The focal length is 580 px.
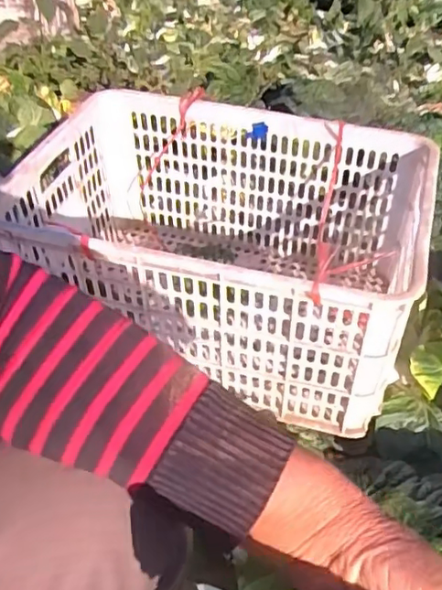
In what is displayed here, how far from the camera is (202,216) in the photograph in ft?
3.879

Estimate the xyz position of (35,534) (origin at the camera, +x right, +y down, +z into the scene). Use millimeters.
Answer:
(-95, 123, 300)

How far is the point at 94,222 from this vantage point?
3.617ft

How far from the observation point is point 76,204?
1.035 meters

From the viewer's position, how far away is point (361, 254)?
1.091 m

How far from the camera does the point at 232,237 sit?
1182 mm

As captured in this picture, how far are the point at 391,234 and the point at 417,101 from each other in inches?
36.43

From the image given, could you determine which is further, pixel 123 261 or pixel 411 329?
pixel 411 329

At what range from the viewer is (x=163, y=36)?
78.86 inches

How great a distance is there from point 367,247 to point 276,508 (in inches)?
33.65

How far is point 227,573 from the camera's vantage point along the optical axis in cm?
70.3

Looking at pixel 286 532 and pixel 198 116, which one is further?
pixel 198 116

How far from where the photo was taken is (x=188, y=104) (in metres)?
1.012

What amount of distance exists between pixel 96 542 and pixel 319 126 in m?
0.798

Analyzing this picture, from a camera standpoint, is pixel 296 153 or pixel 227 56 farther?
pixel 227 56

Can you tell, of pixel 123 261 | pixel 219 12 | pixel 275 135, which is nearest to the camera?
pixel 123 261

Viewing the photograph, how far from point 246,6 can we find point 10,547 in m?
2.484

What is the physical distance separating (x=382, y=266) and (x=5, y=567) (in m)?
0.908

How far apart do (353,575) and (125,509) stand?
0.123m

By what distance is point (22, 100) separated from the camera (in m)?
1.659

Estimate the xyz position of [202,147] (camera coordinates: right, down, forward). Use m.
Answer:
(-0.033, -0.271, 1.073)

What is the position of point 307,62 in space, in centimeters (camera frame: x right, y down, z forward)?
(31.5, -83.8, 209.2)

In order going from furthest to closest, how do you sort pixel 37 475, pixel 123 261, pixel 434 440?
1. pixel 434 440
2. pixel 123 261
3. pixel 37 475
